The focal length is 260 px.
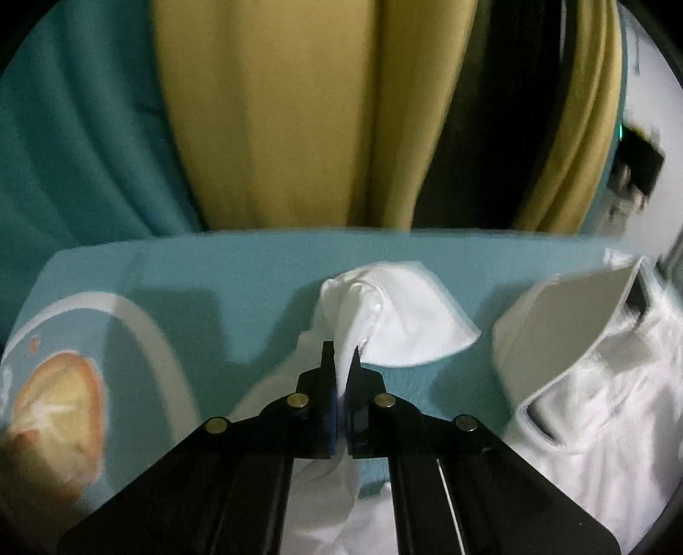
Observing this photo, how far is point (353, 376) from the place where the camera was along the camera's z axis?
0.09m

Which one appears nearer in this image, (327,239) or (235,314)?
(235,314)

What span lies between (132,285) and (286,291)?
136 mm

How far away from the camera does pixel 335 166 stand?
23.6 cm

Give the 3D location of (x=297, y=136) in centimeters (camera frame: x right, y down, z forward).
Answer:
(-3.6, -12.4, 20.3)

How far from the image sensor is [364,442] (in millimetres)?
65

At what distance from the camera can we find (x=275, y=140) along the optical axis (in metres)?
0.20

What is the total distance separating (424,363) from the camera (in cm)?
15.2

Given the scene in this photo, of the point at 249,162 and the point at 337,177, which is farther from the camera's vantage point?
the point at 337,177

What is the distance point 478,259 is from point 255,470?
24.0cm

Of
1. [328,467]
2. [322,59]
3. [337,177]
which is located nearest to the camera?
[328,467]

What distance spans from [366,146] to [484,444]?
0.798 ft

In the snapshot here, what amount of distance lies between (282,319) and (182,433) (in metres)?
0.10

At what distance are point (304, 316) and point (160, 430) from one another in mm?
119

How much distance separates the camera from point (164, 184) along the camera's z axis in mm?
203

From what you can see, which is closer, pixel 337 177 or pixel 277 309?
pixel 277 309

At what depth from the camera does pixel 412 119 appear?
178 mm

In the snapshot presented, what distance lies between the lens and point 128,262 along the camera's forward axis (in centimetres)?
18.6

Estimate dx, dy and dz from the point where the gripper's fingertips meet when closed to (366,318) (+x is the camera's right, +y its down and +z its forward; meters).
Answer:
(0.015, -0.014, 0.005)

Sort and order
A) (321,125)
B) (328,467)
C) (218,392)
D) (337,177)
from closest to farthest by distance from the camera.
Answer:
(328,467) < (218,392) < (321,125) < (337,177)

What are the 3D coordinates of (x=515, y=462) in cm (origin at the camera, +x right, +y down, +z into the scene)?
(4.7, 4.9, 4.5)

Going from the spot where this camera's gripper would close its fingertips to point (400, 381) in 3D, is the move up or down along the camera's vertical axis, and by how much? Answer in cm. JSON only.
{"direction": "down", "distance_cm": 2.6}

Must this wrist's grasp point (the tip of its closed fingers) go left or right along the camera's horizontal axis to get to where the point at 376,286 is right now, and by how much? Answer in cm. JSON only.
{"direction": "right", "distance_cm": 2.3}

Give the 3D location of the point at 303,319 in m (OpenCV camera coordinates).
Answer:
(-0.023, 0.026, 0.168)

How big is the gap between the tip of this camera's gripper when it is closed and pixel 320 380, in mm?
39

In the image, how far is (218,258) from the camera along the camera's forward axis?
19.9 centimetres

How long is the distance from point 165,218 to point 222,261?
0.09 m
